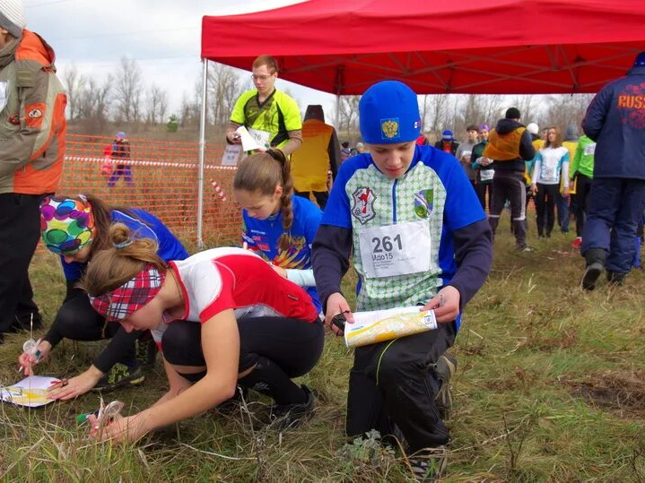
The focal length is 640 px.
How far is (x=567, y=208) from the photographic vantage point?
902cm

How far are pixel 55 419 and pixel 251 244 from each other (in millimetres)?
1117

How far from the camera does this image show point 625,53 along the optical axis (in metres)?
6.35

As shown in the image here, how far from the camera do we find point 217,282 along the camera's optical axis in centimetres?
187

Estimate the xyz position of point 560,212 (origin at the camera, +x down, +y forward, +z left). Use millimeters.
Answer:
(-405, 8955, -3353)

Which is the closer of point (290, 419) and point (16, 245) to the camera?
point (290, 419)

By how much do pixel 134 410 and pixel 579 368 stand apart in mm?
1967

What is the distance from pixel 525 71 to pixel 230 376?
21.1 feet

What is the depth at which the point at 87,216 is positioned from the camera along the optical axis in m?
2.41

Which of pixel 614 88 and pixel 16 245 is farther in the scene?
pixel 614 88

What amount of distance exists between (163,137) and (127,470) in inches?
1727

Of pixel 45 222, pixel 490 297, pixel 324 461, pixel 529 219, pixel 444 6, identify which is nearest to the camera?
pixel 324 461

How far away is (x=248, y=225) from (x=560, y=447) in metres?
1.61

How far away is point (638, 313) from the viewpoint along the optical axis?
378 cm

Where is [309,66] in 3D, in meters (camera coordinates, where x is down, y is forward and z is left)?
(-1.92, 7.01, 0.14)

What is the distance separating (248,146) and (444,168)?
2.77 m

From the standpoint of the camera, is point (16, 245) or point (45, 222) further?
point (16, 245)

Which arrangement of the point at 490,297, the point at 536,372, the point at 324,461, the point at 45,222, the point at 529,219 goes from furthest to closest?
1. the point at 529,219
2. the point at 490,297
3. the point at 536,372
4. the point at 45,222
5. the point at 324,461

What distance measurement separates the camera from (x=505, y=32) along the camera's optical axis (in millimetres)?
4638

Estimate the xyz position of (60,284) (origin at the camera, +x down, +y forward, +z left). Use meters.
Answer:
(0.31, 4.60, 1.88)

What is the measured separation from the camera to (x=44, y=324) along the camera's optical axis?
3.51 metres

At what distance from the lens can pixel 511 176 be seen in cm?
689

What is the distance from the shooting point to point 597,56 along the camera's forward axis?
6601 millimetres
